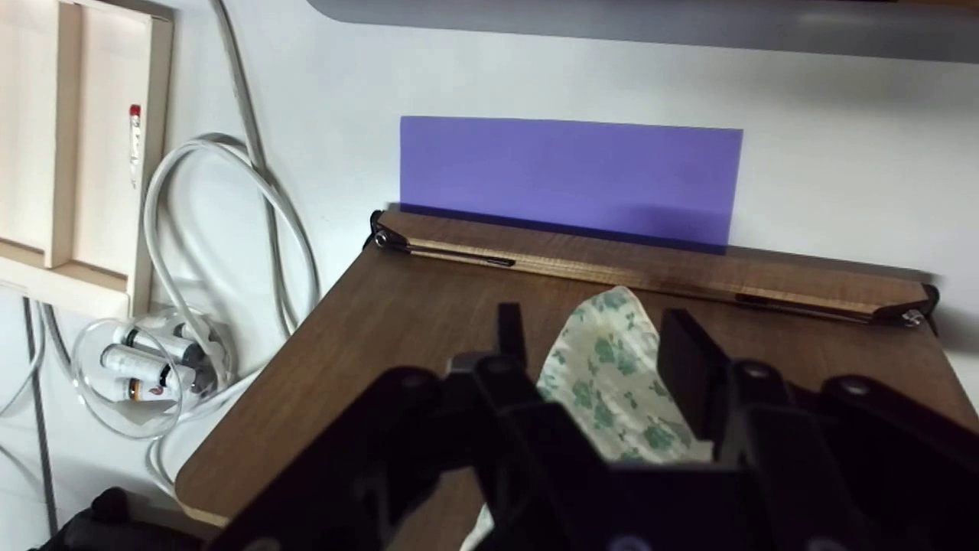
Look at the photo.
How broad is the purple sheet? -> Roughly 0.079 meters.
